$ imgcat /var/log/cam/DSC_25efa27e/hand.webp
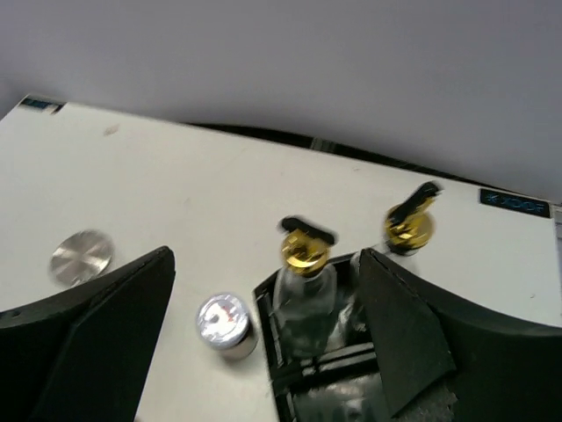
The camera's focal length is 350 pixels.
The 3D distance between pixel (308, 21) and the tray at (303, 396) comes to 49.2 cm.
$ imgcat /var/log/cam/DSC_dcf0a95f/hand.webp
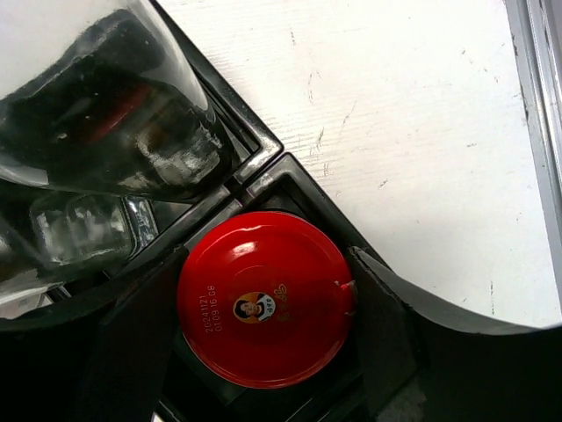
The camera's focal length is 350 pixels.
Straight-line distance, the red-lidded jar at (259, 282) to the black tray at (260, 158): 8.5 cm.
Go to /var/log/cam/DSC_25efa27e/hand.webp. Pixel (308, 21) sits 48.0 cm from the camera.
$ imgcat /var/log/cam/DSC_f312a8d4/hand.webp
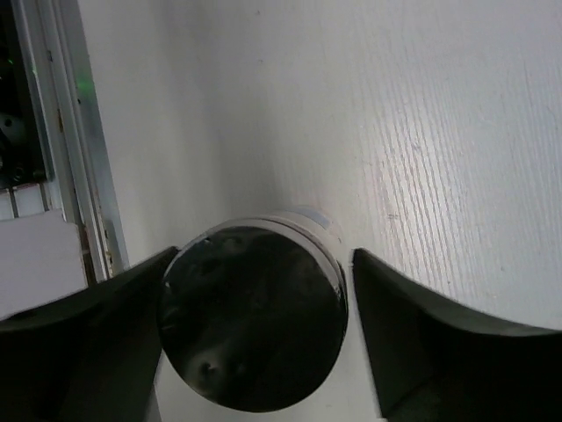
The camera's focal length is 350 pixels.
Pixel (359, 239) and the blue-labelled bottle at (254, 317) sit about 15.3 cm from each other.
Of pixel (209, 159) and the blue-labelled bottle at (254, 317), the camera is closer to the blue-labelled bottle at (254, 317).
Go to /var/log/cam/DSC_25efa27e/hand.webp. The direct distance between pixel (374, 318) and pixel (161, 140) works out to 64.8 cm.
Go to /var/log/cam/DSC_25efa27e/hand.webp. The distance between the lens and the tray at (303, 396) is 40.1 cm.
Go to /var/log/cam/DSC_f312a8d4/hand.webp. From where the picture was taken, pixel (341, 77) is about 23.4 cm away.
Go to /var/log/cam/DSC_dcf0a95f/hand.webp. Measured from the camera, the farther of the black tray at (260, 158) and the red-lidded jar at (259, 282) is the black tray.
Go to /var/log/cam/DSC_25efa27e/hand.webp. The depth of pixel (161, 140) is 68.3 cm.
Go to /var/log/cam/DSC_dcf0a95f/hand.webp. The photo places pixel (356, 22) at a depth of 26.3 cm.
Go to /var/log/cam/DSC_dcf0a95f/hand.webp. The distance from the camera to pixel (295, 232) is 12.0 cm.
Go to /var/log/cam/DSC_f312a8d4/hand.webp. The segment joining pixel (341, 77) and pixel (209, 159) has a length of 10.9 cm.
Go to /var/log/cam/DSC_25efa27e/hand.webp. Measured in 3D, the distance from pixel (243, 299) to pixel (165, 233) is 17.9 cm.
